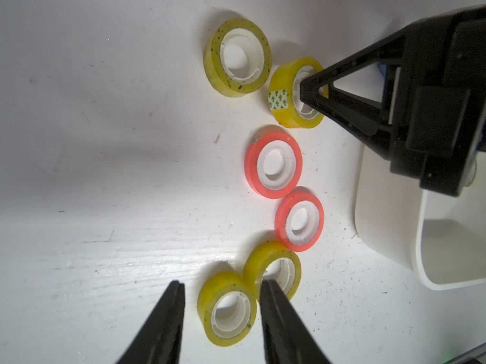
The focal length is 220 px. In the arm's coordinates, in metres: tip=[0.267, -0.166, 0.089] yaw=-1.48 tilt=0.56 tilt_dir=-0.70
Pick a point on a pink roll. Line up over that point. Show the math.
Pink roll: at (251, 165)
Where the gripper would land: (183, 228)
Error right in the image ≈ 0.053 m
Error up in the image ≈ 0.043 m
Image right, in the arm's axes = (cos(yaw), sin(yaw)) = (cos(-1.48), sin(-1.48)) = (0.091, -0.996)
Image up, in the arm's axes = (-sin(yaw), cos(yaw)) = (0.996, 0.091)
Move = error right × image right + error up × image up = 0.053 × (0.091, -0.996) + 0.043 × (0.996, 0.091) = (0.048, -0.049) m
Goal = tip + move = (0.267, -0.166) + (0.048, -0.049) = (0.315, -0.215) m
Length of the move = √(0.048² + (-0.049)²) = 0.069 m
Lined up to begin with (within 0.02 m)? 0.069 ≥ 0.02, so no
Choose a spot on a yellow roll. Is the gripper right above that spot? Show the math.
Yellow roll: at (209, 297)
Where the gripper would land: (183, 228)
Error right in the image ≈ 0.016 m
Error up in the image ≈ -0.049 m
Image right, in the arm's axes = (cos(yaw), sin(yaw)) = (cos(-1.48), sin(-1.48)) = (0.091, -0.996)
Image up, in the arm's axes = (-sin(yaw), cos(yaw)) = (0.996, 0.091)
Move = error right × image right + error up × image up = 0.016 × (0.091, -0.996) + (-0.049) × (0.996, 0.091) = (-0.047, -0.020) m
Goal = tip + move = (0.267, -0.166) + (-0.047, -0.020) = (0.220, -0.186) m
Length of the move = √((-0.047)² + (-0.020)²) = 0.051 m
Lined up (within 0.02 m)? 0.051 ≥ 0.02, so no
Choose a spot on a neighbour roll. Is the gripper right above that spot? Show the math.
Neighbour roll: at (253, 264)
Where the gripper would land: (183, 228)
Error right in the image ≈ 0.055 m
Error up in the image ≈ -0.033 m
Image right, in the arm's axes = (cos(yaw), sin(yaw)) = (cos(-1.48), sin(-1.48)) = (0.091, -0.996)
Image up, in the arm's axes = (-sin(yaw), cos(yaw)) = (0.996, 0.091)
Move = error right × image right + error up × image up = 0.055 × (0.091, -0.996) + (-0.033) × (0.996, 0.091) = (-0.028, -0.058) m
Goal = tip + move = (0.267, -0.166) + (-0.028, -0.058) = (0.239, -0.224) m
Length of the move = √((-0.028)² + (-0.058)²) = 0.064 m
Lined up (within 0.02 m)? 0.064 ≥ 0.02, so no
